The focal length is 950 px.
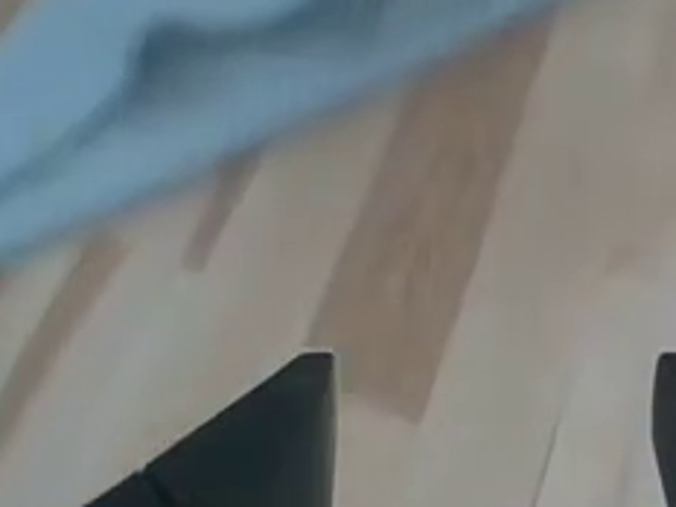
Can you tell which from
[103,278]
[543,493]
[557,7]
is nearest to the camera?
[543,493]

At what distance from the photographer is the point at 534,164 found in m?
0.360

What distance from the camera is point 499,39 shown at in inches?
15.34

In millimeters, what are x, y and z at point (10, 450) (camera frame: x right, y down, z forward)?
(-104, 62, 310)

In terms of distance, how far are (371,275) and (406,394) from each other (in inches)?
1.82

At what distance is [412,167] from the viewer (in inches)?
14.16

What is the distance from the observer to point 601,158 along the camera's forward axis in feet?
1.186

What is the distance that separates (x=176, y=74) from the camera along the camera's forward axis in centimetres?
37.2

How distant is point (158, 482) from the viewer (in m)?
0.074

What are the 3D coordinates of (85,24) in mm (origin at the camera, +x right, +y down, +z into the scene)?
(-99, -91, 380)

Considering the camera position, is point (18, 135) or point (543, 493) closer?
point (543, 493)

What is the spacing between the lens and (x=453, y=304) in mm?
333

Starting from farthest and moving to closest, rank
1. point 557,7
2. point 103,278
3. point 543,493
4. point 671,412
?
point 557,7
point 103,278
point 543,493
point 671,412

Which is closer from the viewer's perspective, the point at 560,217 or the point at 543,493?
the point at 543,493

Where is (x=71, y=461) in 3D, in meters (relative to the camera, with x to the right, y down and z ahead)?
(-0.084, 0.066, 0.308)

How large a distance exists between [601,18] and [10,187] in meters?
0.249

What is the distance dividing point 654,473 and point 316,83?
0.191 meters

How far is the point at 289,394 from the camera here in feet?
0.304

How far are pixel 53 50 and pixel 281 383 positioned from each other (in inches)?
12.29

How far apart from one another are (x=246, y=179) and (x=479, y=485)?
0.141 meters

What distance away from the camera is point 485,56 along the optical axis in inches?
15.18

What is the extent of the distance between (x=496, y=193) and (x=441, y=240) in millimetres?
30
